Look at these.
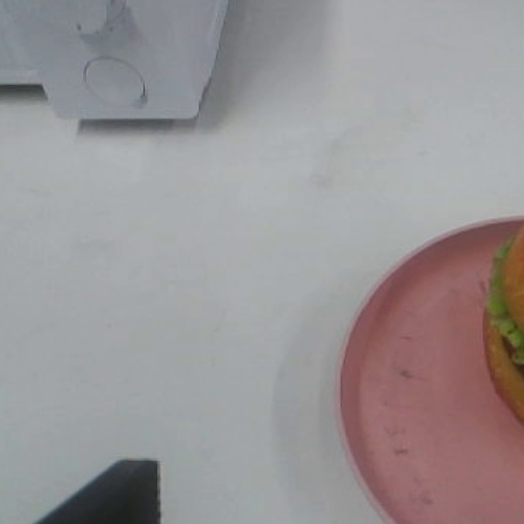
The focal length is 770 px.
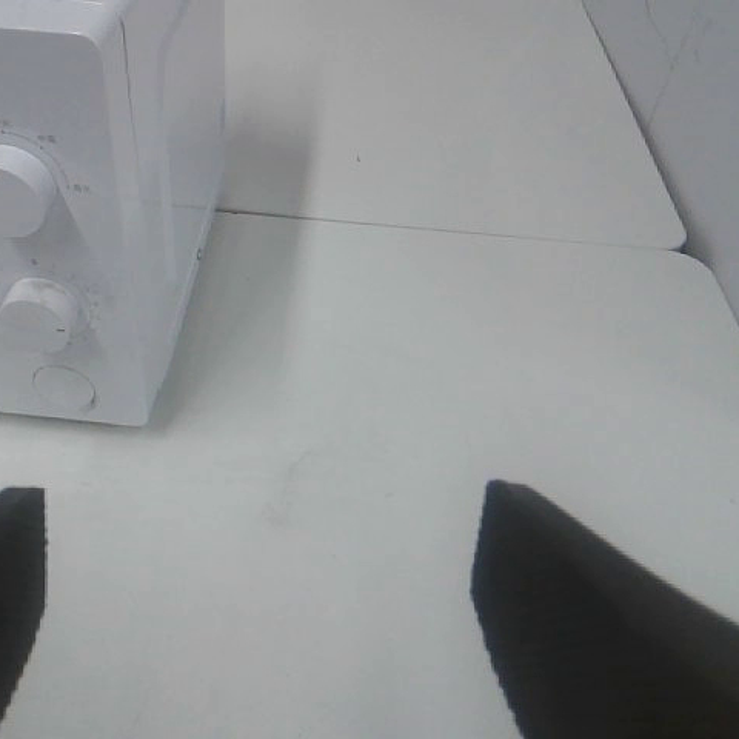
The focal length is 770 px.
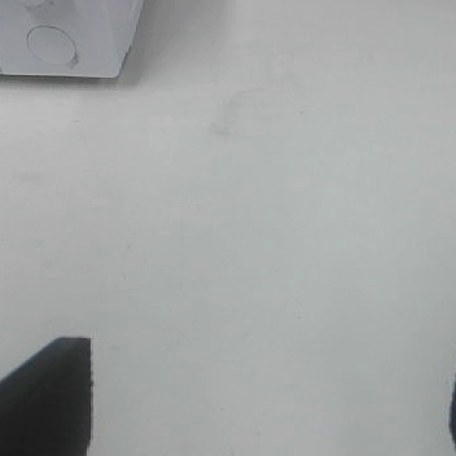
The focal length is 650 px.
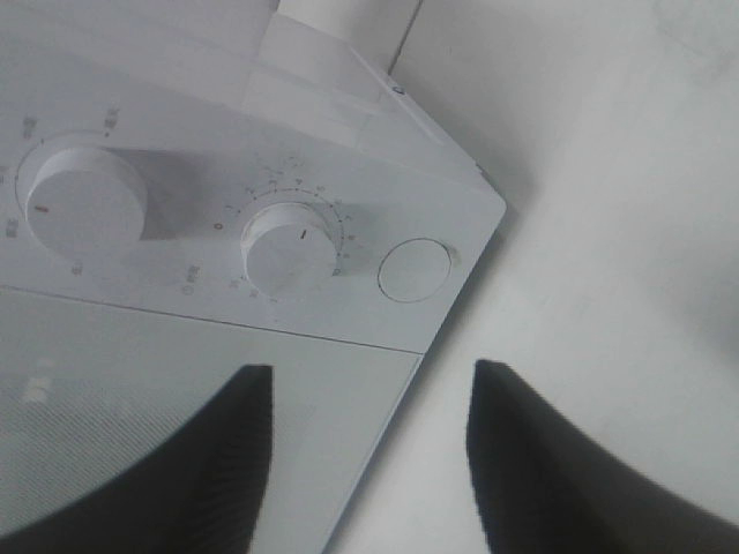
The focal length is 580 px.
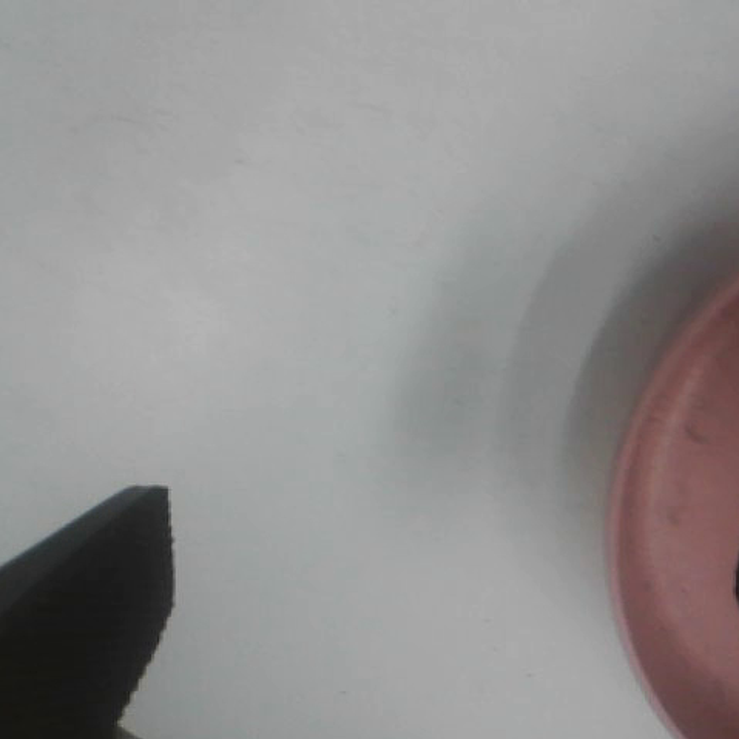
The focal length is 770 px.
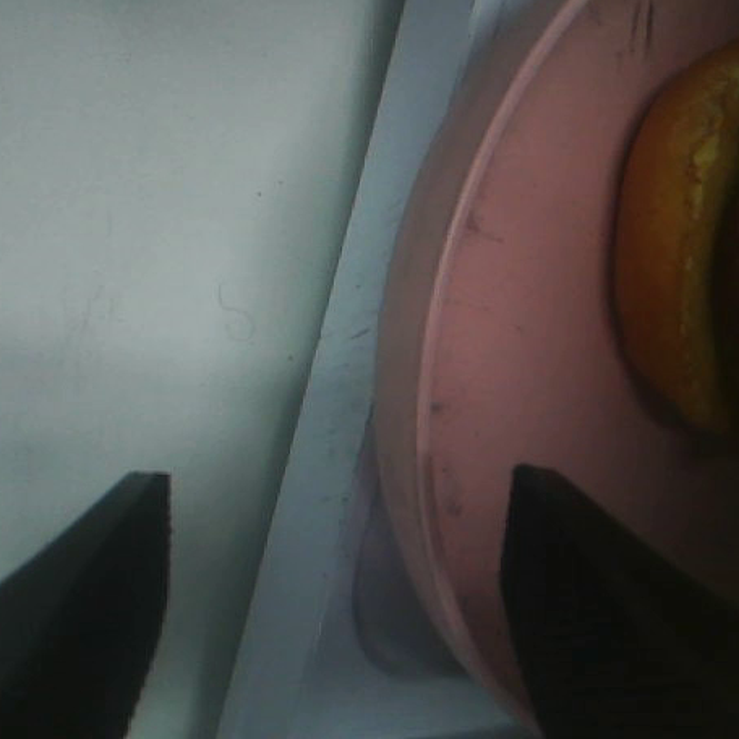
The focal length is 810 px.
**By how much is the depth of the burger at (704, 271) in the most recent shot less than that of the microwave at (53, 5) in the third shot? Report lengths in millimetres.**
252 millimeters

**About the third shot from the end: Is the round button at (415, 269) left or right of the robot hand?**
right

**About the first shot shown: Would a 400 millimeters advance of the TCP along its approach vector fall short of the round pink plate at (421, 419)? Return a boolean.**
false

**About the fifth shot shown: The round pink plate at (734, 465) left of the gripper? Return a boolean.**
false

